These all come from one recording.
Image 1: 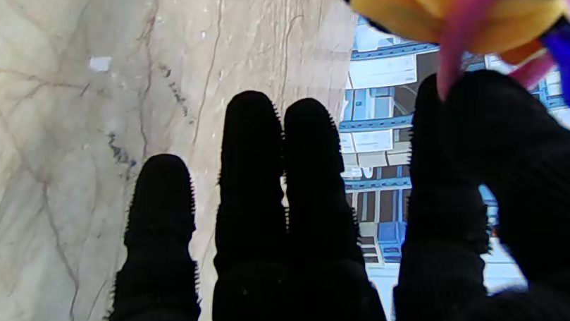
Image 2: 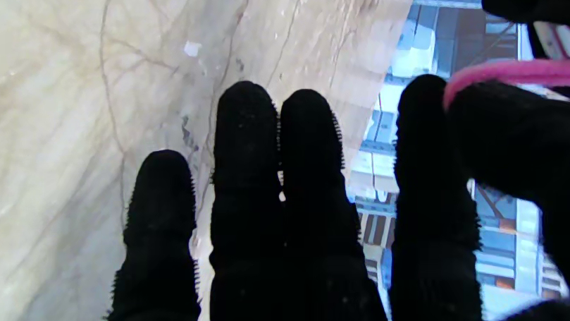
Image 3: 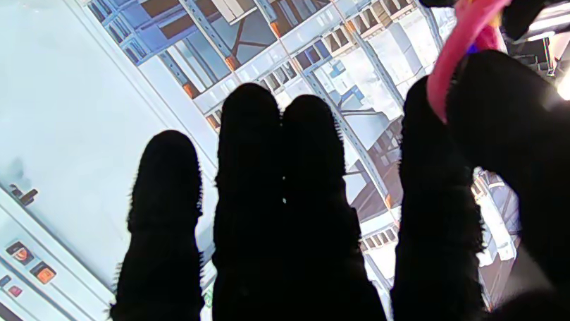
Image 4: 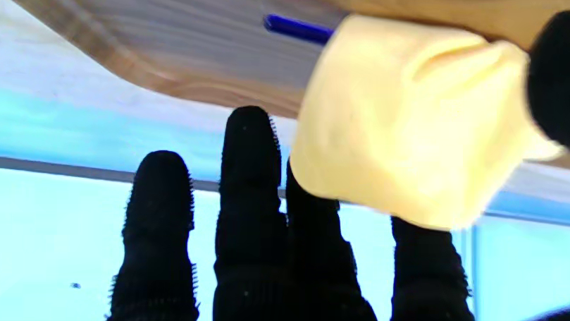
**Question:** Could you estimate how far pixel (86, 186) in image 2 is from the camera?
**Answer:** Roughly 15.5 cm from the viewpoint.

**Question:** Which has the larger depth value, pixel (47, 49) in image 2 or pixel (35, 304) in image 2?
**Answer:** Pixel (35, 304) in image 2 is deeper.

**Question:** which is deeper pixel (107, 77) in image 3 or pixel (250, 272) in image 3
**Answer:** That's pixel (107, 77) in image 3.

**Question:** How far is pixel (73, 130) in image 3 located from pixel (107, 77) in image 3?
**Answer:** Around 6.7 cm, point to point.

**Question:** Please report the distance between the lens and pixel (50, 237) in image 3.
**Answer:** Pixel (50, 237) in image 3 sits about 42.1 cm away.

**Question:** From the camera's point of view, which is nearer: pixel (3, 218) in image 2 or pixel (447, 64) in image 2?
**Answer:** Pixel (3, 218) in image 2, I think.

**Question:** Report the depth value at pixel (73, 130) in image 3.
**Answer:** That's 43.1 cm.

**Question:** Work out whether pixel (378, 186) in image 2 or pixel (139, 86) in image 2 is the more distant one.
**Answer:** Pixel (378, 186) in image 2 is further.

